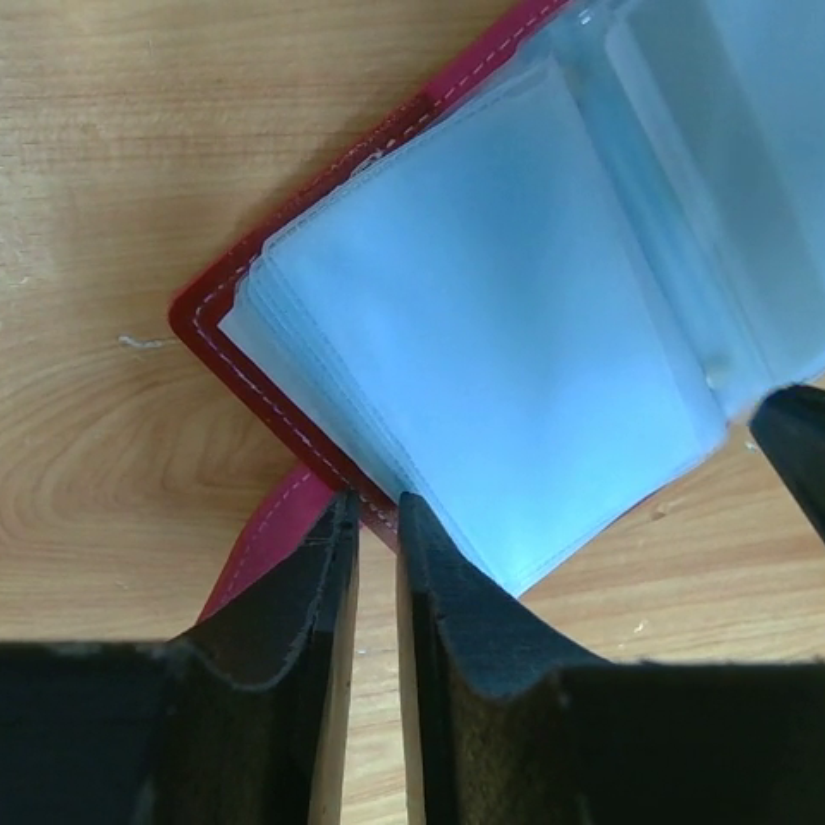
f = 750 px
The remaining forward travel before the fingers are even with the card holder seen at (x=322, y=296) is 1.5 cm.
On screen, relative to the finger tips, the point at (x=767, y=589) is lower.
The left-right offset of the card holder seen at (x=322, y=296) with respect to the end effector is 0.9 cm to the left.
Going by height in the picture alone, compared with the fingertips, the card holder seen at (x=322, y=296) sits higher.
